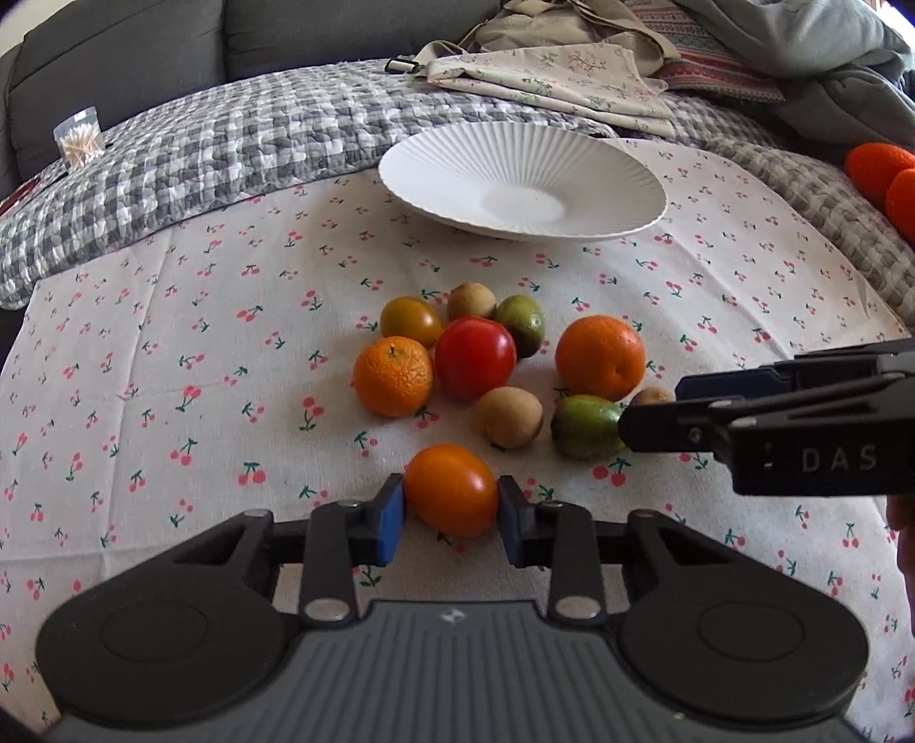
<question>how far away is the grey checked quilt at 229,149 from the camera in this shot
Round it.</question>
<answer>32 centimetres.</answer>
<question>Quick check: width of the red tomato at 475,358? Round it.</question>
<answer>Close to 4 centimetres.</answer>
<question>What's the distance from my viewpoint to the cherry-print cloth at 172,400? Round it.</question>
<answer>20 centimetres or so.</answer>
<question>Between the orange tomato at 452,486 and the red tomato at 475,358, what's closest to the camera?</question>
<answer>The orange tomato is nearer the lens.</answer>
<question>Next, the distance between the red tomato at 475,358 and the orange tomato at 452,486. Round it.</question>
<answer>They're about 7 centimetres apart.</answer>
